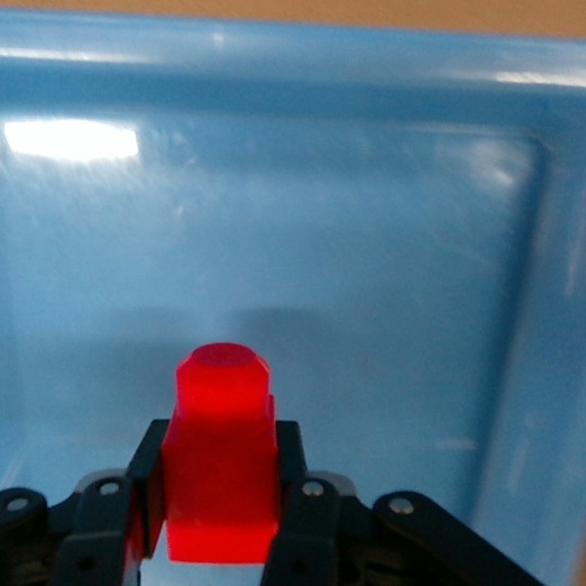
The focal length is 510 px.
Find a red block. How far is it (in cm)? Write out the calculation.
Location: (219, 443)
Edges: (162, 453), (276, 453)
Size in the image = 276 - 162 = 114 px
Physical size ≈ 2.9 cm
Distance = focal length × physical size / size in the image = 510 × 2.9 / 114 = 13.0 cm
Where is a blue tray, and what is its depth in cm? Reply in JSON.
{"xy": [423, 217], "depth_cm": 17.6}
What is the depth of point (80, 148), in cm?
16.5
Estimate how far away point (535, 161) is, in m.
0.171
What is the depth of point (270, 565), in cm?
8.5
